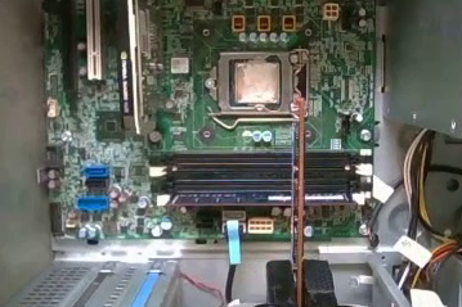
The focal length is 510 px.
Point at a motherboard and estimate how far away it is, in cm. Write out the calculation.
Pixel: (187, 37)
Opposite edges: (46, 69), (373, 69)
Span in the image = 373 − 46 = 327 px
Real span ≈ 24.2 cm
Distance = focal length × real span / span in the image = 510 × 24.2 / 327 = 37.7 cm
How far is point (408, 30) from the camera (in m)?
0.324
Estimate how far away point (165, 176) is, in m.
0.370
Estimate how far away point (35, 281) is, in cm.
35.5
